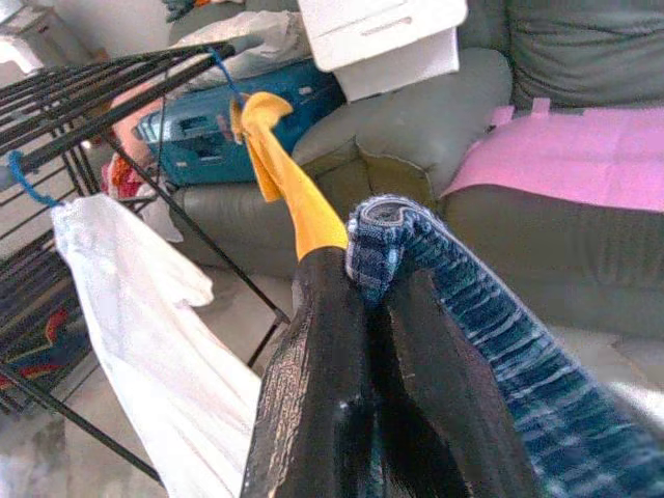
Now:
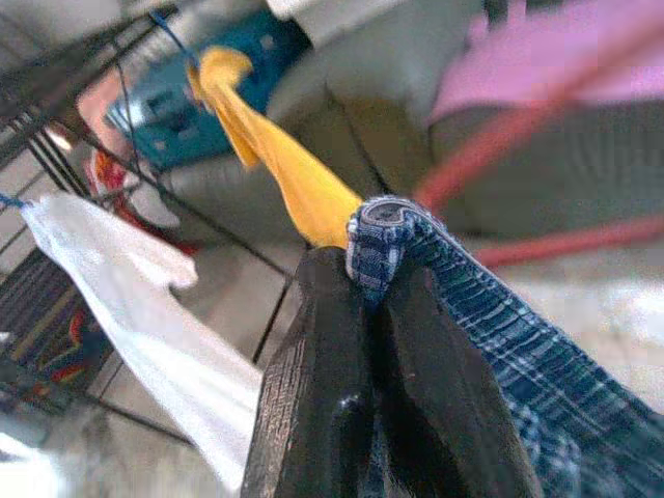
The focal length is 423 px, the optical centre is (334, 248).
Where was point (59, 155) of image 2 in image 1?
[82, 154]
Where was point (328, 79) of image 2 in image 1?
[357, 136]
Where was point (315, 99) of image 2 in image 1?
[342, 151]
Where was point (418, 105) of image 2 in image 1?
[438, 175]
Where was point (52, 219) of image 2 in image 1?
[79, 222]
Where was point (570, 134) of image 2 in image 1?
[577, 231]
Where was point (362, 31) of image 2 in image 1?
[396, 99]
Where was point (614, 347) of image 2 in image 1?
hidden
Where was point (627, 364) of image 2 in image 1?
hidden
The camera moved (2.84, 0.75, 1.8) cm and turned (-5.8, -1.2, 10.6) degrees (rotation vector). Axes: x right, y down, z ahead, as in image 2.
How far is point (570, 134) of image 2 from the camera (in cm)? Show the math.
Match in image 1: (577, 231)
Lens distortion: small
Corrected for the turn = (577, 231) rotated by (5.8, 1.2, -10.6) degrees = (581, 141)
Shift in x = 581 − 570 = 11 px
Pixels from centre = 581 − 334 = 247 px
Depth = (focal length × move right − pixels from centre × move ahead) / shift = (423 × 2.84 − 247 × 1.8) / 11 = (1201.32 − 444.6) / 11 = 756.72 / 11 = 68.8 cm
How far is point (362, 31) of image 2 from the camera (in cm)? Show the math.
Match in image 1: (396, 99)
Lens distortion: small
Corrected for the turn = (396, 99) rotated by (5.8, 1.2, -10.6) degrees = (374, 38)
Shift in x = 374 − 362 = 12 px
Pixels from centre = 374 − 334 = 40 px
Depth = (focal length × move right − pixels from centre × move ahead) / shift = (423 × 2.84 − 40 × 1.8) / 12 = (1201.32 − 72) / 12 = 1129.32 / 12 = 94.1 cm
